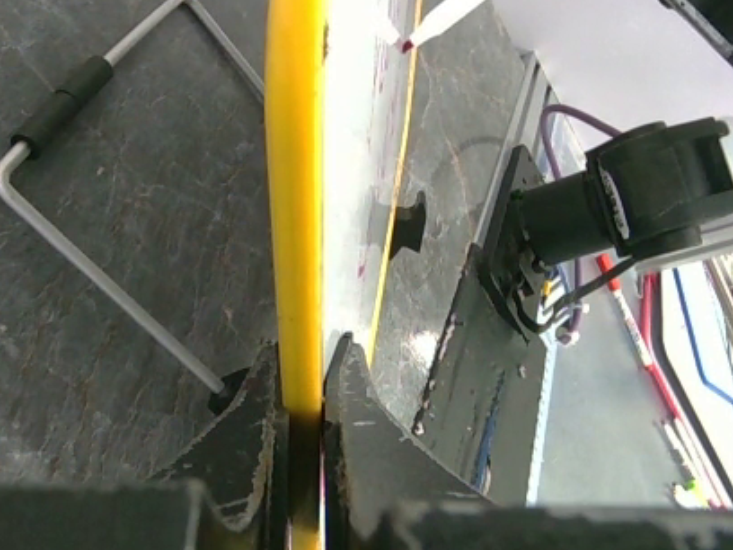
Question: Say the depth of the spot at column 105, row 430. (in millimetres)
Answer: around 216 mm

Question: Estimate the distance from the camera to the spot at column 629, row 142. (in millimetres)
Answer: around 480 mm

Question: what depth is the spot at column 261, row 130 at
(in millimetres)
Answer: around 332 mm

Question: What is the direct line distance between the spot at column 65, row 523 and the spot at column 629, row 142 (millimetres)?
Answer: around 496 mm

Question: Distance of the spot at column 712, row 230 from the lens (millimetres)?
Answer: around 785 mm

Question: What's the range from the camera to the spot at column 33, row 18 (millimetres)?
Answer: around 236 mm

